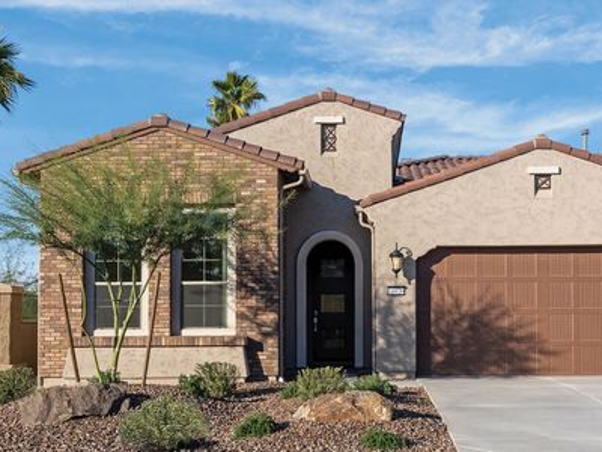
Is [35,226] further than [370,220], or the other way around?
[370,220]

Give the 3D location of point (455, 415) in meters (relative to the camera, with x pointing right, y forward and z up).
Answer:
(1.99, 11.38, -2.44)

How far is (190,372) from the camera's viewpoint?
1457 centimetres

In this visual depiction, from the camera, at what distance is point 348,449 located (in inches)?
368

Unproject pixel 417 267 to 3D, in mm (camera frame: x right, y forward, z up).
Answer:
(2096, 15844, -744)

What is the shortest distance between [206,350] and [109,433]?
4.28m

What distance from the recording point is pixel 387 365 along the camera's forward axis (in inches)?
613

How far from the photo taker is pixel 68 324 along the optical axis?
13.5 meters

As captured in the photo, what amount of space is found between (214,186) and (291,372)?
4.46 metres

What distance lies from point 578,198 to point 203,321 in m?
6.95

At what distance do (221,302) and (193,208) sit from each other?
101 inches

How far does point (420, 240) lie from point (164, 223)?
535cm

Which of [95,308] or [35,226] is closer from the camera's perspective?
[35,226]

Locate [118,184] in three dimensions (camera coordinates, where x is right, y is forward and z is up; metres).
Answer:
(-2.59, 12.67, 0.59)

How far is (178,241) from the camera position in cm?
1252

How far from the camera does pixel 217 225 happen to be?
12862 millimetres

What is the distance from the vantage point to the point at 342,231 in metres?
16.8

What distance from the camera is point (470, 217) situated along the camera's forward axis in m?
15.7

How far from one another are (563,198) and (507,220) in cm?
108

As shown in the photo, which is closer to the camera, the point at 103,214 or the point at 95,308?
the point at 103,214

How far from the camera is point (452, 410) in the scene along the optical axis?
463 inches
